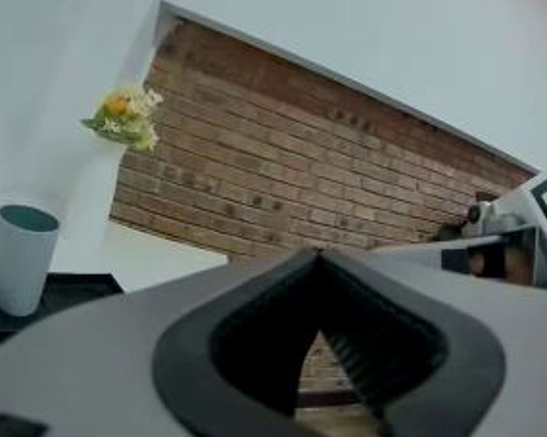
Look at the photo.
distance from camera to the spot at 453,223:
1.325 m.
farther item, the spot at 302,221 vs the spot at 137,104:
The spot at 302,221.
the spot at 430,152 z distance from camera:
1.199 m.
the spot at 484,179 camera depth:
1.324 m.
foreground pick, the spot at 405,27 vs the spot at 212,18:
The spot at 212,18.
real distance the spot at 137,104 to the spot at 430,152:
1.207 m.
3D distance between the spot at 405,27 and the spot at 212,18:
0.752 m.
